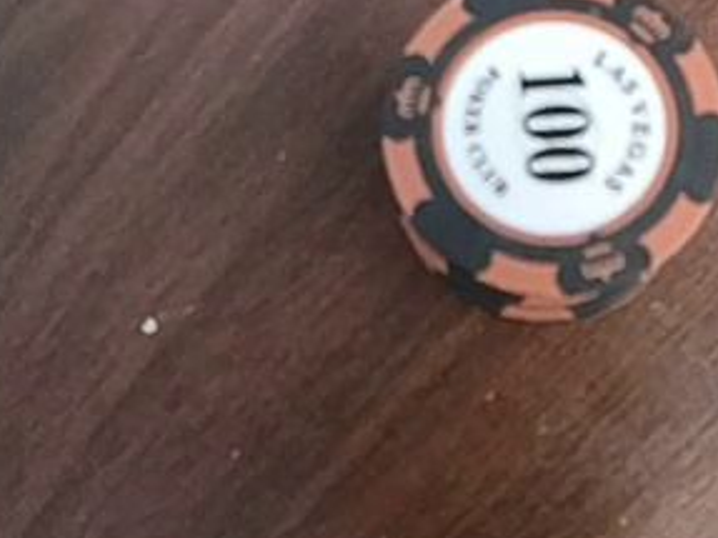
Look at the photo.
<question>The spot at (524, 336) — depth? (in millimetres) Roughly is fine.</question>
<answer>132 mm</answer>
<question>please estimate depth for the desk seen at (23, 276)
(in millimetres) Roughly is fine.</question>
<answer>154 mm</answer>
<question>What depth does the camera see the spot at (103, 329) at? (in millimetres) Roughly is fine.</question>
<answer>149 mm</answer>
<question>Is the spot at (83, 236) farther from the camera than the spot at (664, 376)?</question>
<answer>yes</answer>
